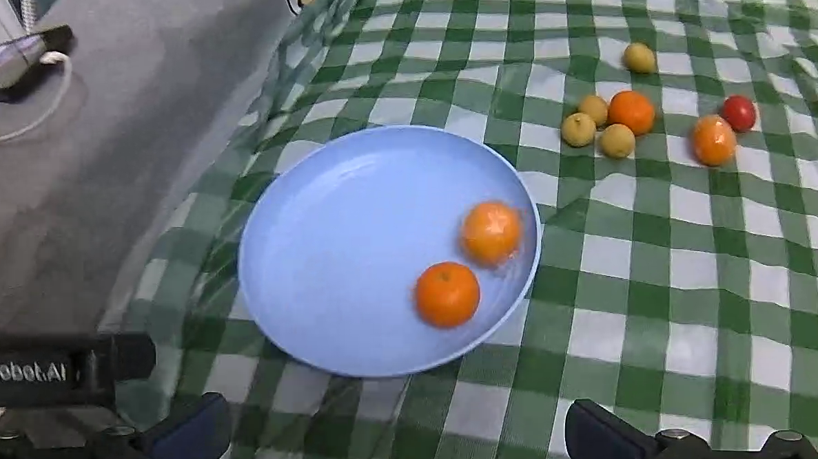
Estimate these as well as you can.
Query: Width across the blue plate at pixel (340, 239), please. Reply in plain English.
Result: Measured across, the blue plate at pixel (340, 239) comes to 19.5 cm.
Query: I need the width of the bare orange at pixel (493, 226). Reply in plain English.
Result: Edge to edge, the bare orange at pixel (493, 226) spans 3.7 cm.
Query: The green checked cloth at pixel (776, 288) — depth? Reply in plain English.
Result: The camera sees the green checked cloth at pixel (776, 288) at a depth of 27.8 cm.
